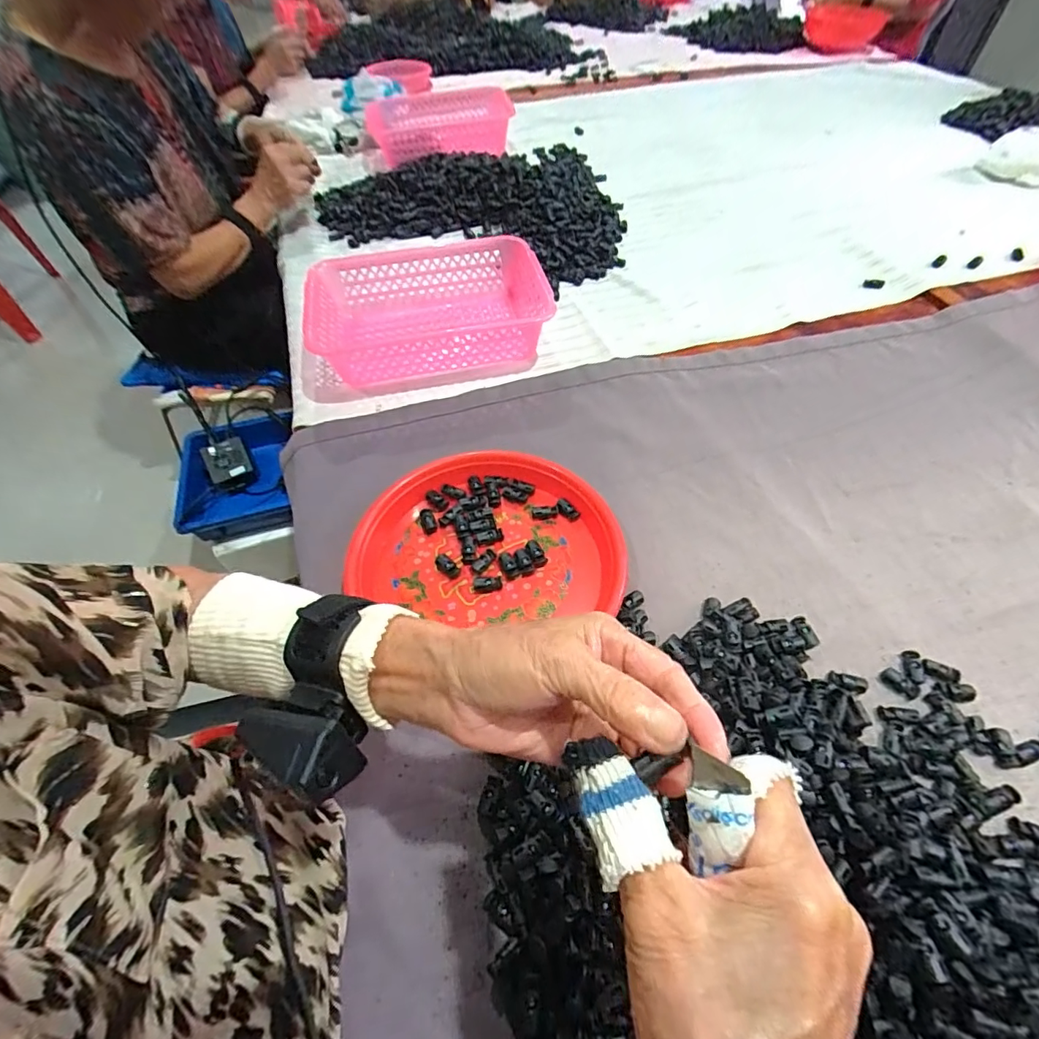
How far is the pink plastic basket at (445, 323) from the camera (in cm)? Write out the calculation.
Edge pixels: (302, 336), (555, 301)
Actual size ≈ 34.9 cm
Apparent size = sqrt((555 - 302)^2 + (336 - 301)^2) = 255 px
Focal length ≈ 500 px
Depth = focal length * actual size / apparent size = 500 * 34.9 / 255 = 68.4 cm
